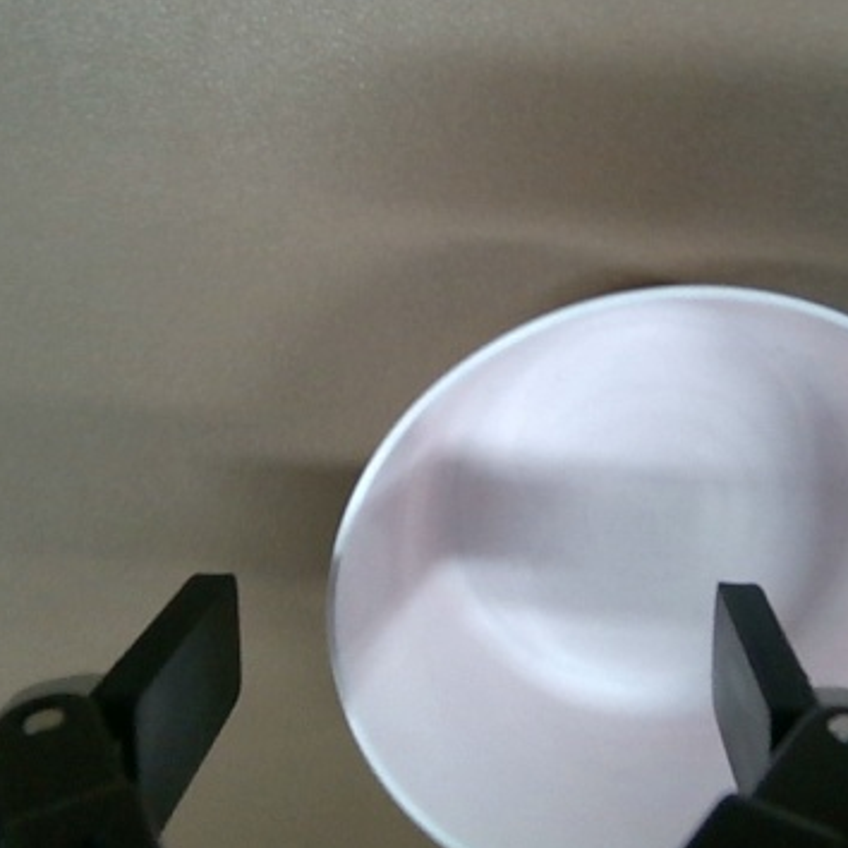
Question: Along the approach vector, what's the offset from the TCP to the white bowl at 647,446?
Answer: 0.023 meters

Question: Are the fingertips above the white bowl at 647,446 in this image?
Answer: no

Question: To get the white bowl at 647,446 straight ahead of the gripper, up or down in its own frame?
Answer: up

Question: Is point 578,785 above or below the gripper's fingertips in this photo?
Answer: below

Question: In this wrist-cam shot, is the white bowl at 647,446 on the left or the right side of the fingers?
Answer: right

